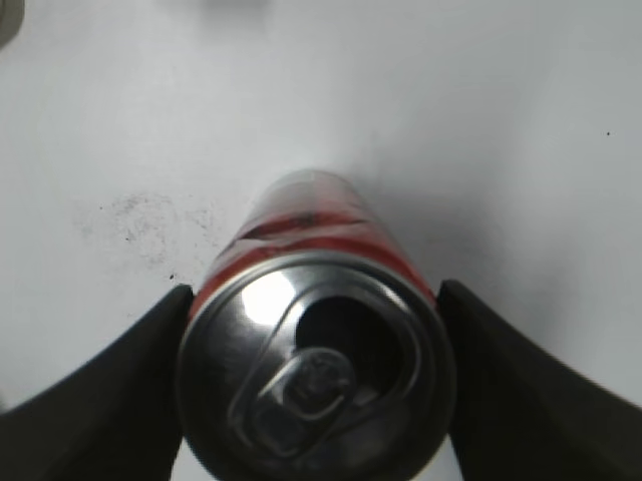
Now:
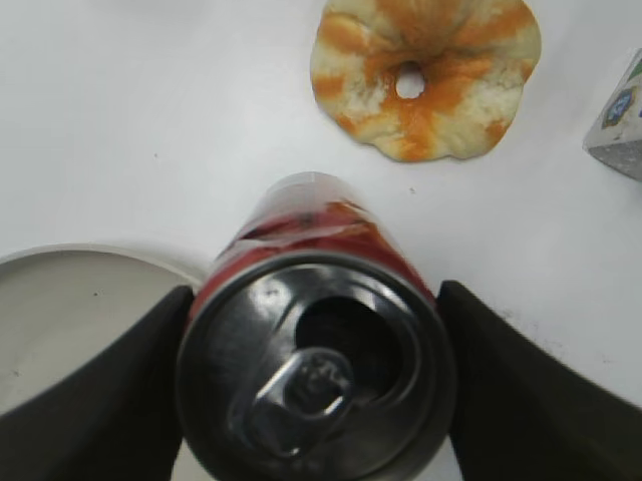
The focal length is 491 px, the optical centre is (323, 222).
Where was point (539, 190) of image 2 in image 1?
[96, 52]
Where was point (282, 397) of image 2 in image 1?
moved
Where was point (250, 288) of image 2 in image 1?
moved
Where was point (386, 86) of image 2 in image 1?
out of view
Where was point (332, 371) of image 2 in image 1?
moved
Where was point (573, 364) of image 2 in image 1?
[223, 225]
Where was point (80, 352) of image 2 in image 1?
out of view
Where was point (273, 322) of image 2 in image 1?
moved
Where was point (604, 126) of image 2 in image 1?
out of view
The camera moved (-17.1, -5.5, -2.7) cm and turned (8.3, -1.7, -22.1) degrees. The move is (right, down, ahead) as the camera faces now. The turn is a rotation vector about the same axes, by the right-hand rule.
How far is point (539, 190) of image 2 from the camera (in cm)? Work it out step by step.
Same point in image 1: (96, 52)
Lens distortion: small
With the camera's turn undone = (96, 52) rotated by (-8.3, 1.7, 22.1) degrees = (186, 63)
Parallax in x = 186 - 539 = -353 px
Pixels from centre = 186 - 323 = -137 px
Depth = (focal length × move right - pixels from centre × move ahead) / parallax = (491 × (-17.1) - (-137) × (-2.7)) / (-353) = (-8396.1 - 369.9) / (-353) = -8766 / (-353) = 24.8 cm
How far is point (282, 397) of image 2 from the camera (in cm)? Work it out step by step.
Same point in image 1: it moved, so can't triangulate
Depth by eye ≈ 8.0 cm
